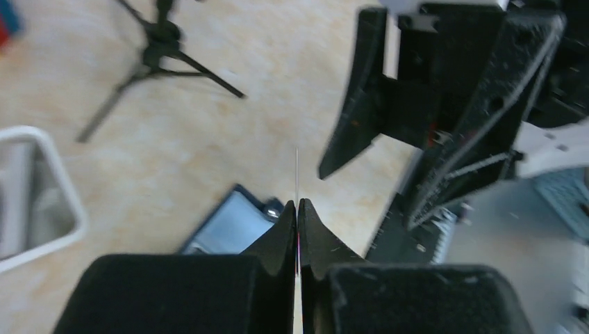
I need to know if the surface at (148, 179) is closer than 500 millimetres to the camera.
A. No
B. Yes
B

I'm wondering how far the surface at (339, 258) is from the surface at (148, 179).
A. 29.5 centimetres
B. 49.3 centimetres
A

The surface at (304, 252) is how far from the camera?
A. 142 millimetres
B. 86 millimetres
B

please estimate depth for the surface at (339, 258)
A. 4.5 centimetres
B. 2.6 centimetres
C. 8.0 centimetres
C

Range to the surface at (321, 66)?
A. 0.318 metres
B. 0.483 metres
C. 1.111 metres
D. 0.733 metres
B

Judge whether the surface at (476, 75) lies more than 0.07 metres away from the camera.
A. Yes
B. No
A

